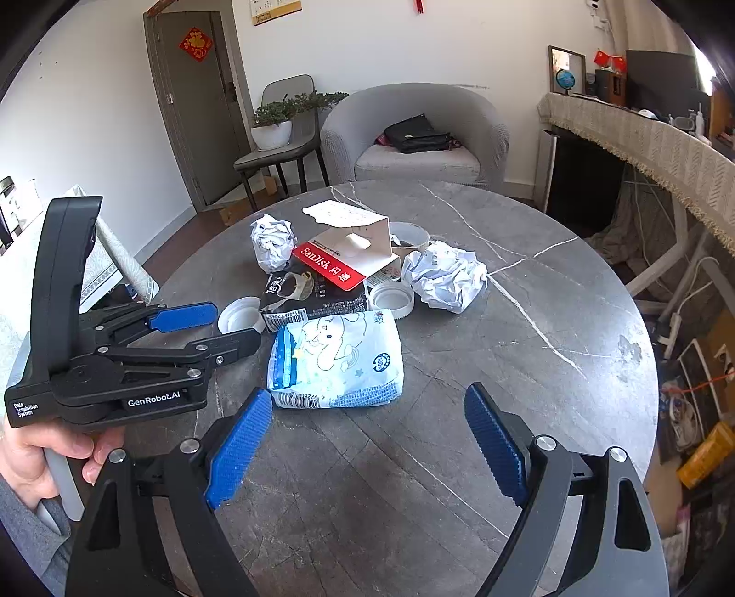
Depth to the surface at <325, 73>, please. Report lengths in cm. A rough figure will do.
116 centimeters
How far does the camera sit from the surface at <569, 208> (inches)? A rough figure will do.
45 inches
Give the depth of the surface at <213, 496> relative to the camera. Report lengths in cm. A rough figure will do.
6 centimeters
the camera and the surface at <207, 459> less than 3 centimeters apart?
No
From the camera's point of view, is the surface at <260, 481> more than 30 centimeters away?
No
